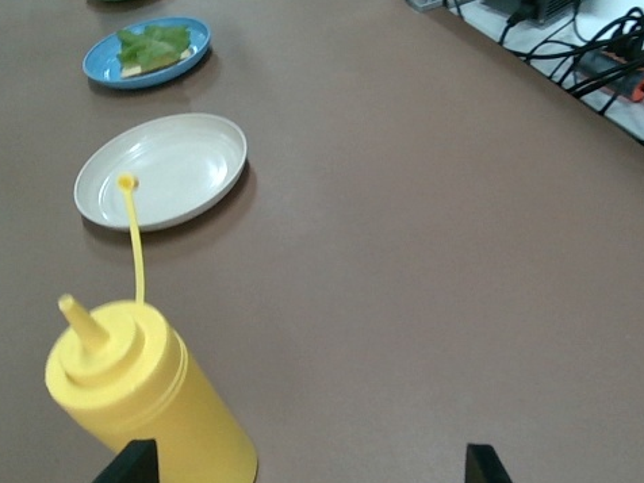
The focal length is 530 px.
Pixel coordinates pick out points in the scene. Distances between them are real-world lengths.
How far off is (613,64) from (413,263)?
0.378 meters

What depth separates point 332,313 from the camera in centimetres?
45.0

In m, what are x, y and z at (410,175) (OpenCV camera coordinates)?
(0.094, -0.070, 0.554)

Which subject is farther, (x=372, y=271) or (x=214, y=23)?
(x=214, y=23)

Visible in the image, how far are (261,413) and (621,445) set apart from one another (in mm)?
255

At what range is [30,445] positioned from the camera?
41.7 cm

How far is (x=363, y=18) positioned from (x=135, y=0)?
1.600ft

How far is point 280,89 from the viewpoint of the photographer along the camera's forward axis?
2.370ft

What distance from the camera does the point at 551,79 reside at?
645mm

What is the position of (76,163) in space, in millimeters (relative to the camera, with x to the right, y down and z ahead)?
(-312, -99, 687)

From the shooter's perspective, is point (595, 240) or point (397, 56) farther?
point (397, 56)

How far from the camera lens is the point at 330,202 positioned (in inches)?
21.53

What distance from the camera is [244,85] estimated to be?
748mm

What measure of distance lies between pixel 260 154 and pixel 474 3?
464mm

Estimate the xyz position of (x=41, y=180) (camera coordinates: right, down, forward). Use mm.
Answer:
(-348, -75, 671)

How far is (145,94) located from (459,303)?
1.882 feet

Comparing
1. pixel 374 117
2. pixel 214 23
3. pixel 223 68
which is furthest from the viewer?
pixel 214 23

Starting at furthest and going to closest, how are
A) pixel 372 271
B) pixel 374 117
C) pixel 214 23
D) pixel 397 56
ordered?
1. pixel 214 23
2. pixel 397 56
3. pixel 374 117
4. pixel 372 271

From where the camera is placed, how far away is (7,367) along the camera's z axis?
47.7cm

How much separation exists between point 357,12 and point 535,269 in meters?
0.577

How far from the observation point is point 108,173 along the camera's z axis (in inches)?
25.25

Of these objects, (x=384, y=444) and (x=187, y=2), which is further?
(x=187, y=2)

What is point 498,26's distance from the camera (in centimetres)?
76.7
